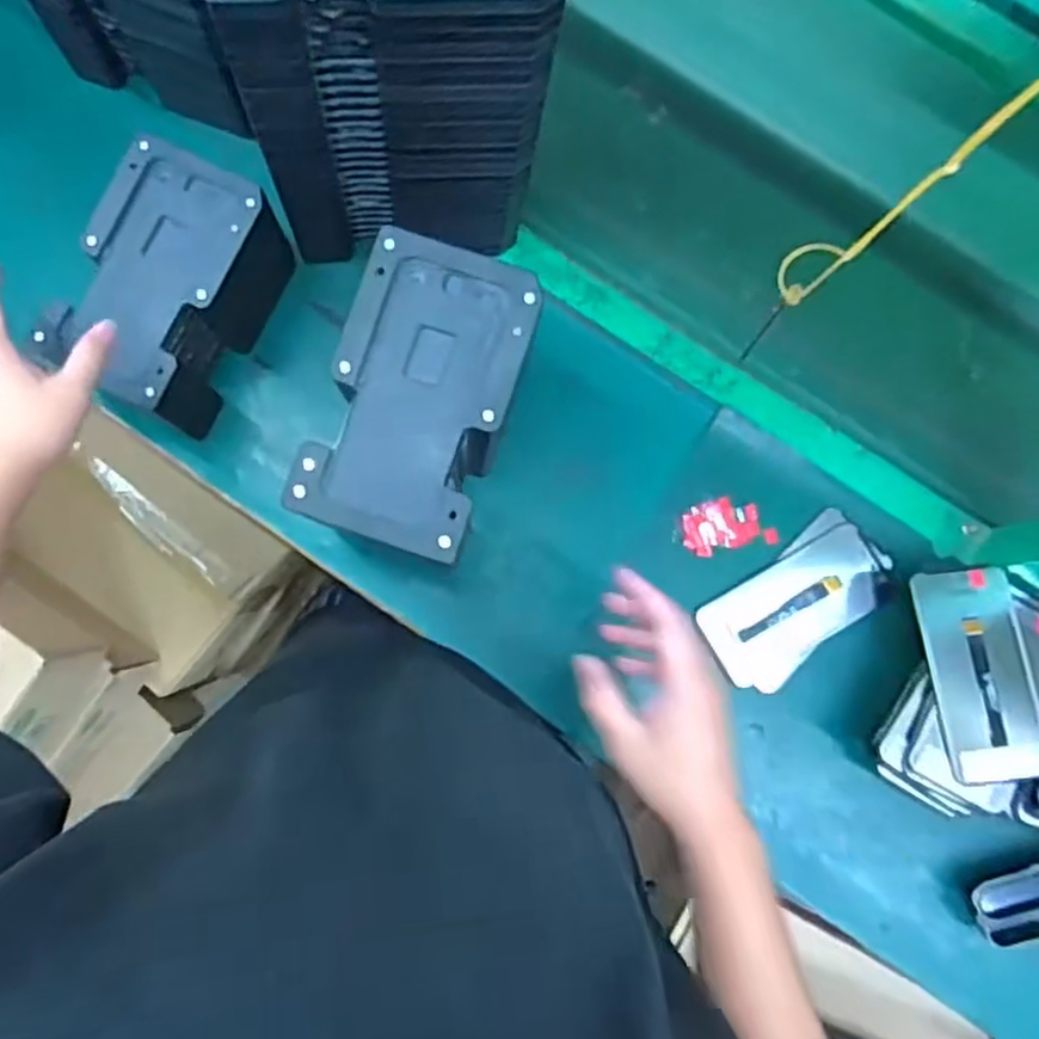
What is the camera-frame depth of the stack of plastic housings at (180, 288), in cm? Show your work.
Opposite edges: (228, 171), (114, 400)
True size across the view: about 20.8 cm
Size in the image = sqrt((228 - 114)^2 + (400 - 171)^2) = 256 px
Focal length: about 800 px
Depth = focal length * true size / size in the image = 800 * 20.8 / 256 = 65.0 cm
